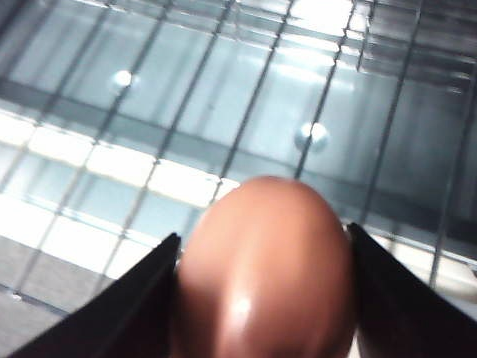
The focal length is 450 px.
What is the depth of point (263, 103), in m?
0.23
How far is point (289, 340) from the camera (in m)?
0.08
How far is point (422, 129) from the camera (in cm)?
21.3
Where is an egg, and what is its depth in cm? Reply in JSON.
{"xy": [263, 308], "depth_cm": 8.2}
